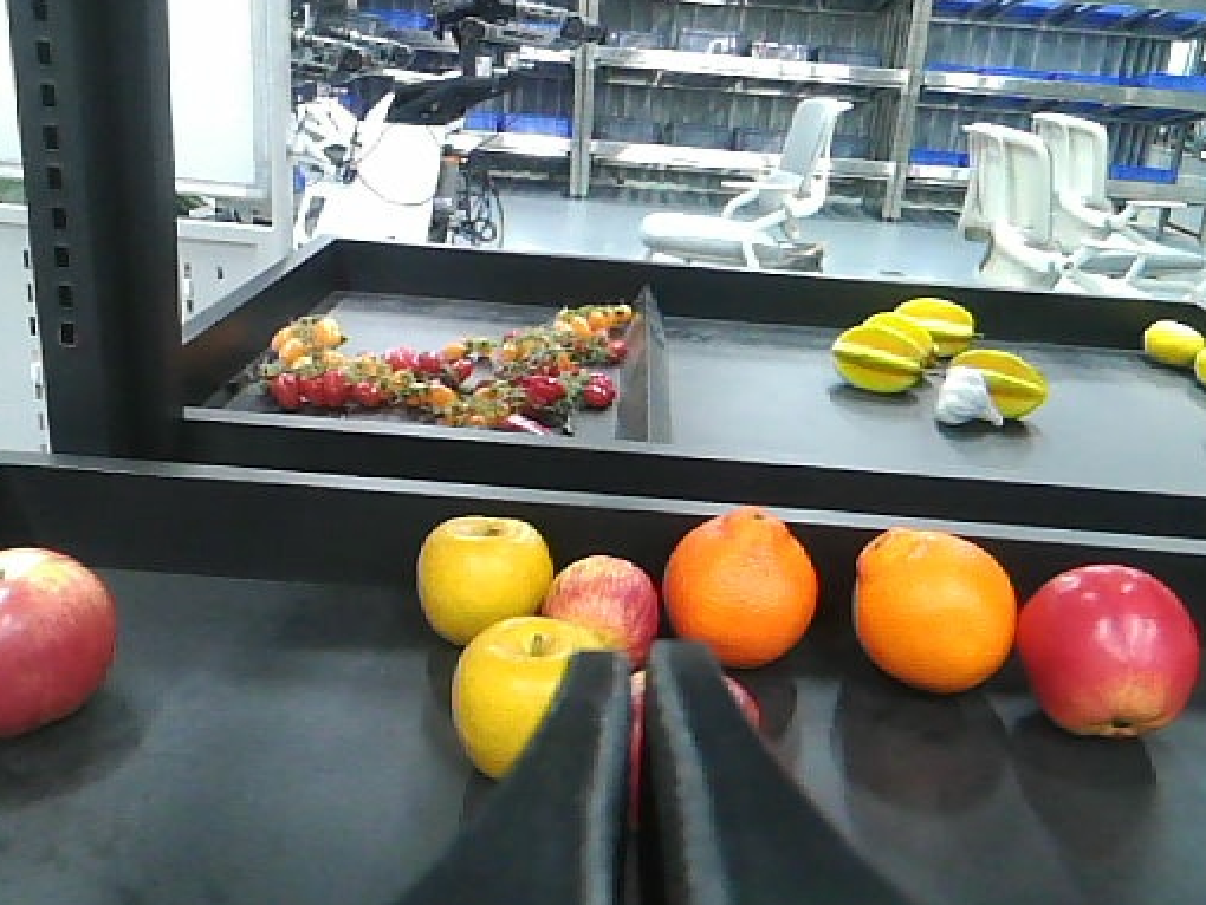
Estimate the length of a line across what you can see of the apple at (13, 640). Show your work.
Actual size: about 8.8 cm
Edges: (13, 549), (13, 736)
Size in pixels = 736 - 549 = 187 px
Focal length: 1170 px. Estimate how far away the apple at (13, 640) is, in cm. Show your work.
Distance = focal length * actual size / size in pixels = 1170 * 8.8 / 187 = 55.1 cm
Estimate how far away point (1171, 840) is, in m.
0.576
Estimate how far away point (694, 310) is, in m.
1.502
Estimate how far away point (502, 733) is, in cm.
54.6
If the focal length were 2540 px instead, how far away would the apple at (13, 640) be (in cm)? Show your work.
Distance = focal length * actual size / size in pixels = 2540 * 8.8 / 187 = 119.5 cm
